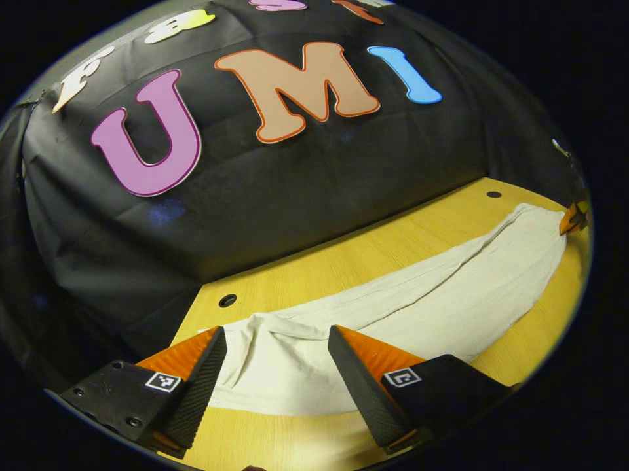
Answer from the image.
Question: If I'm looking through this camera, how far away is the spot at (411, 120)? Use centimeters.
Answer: 45.2 cm from the camera.

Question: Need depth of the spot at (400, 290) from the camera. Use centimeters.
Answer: About 31.3 cm.

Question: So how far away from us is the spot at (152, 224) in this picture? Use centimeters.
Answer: Somewhere near 39.5 cm.

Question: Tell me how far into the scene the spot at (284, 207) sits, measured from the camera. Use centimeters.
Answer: It's about 48.7 cm away.

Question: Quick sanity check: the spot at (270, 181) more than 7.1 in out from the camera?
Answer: Yes.

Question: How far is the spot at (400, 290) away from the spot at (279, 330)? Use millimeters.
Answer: It's about 206 mm.

